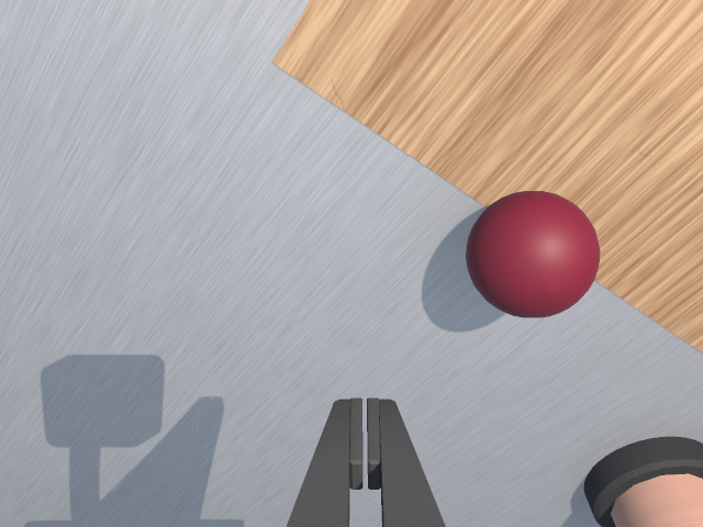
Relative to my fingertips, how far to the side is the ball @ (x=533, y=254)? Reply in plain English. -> About 68 mm right, I think.
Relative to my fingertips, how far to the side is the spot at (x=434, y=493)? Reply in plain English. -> About 55 mm right, I think.
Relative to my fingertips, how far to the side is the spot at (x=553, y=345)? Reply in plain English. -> About 111 mm right, I think.
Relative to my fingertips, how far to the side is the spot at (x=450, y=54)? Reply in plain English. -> About 36 mm right, I think.
